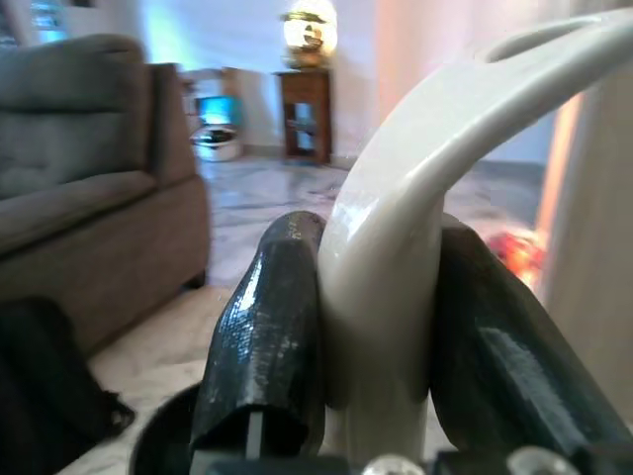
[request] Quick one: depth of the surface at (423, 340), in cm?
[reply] Roughly 6.6 cm.
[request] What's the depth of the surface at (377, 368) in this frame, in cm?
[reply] Somewhere near 6.7 cm.
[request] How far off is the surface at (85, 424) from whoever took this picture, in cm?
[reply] Estimated at 92.5 cm.
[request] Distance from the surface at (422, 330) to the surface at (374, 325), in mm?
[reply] About 8 mm apart.
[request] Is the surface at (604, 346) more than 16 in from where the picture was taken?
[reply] yes
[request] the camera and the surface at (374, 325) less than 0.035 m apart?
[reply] no
